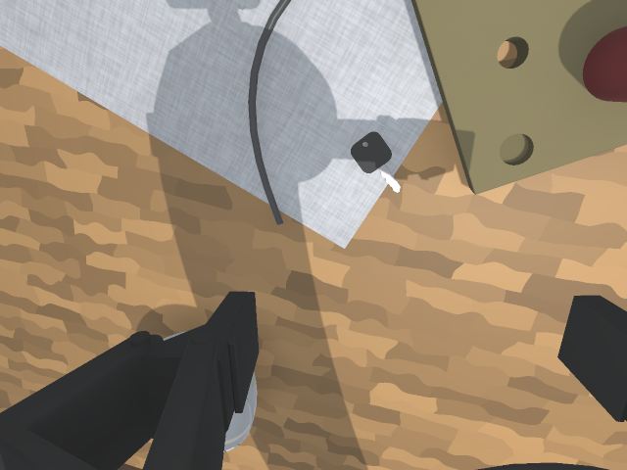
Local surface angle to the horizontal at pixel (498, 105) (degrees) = 0
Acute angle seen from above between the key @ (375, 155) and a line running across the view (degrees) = 52
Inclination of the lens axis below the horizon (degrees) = 66
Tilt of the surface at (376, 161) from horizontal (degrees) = 1
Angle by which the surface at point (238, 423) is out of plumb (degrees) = 17
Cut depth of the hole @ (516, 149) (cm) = 1.0
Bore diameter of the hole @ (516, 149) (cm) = 2.0
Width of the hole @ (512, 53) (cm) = 1.7
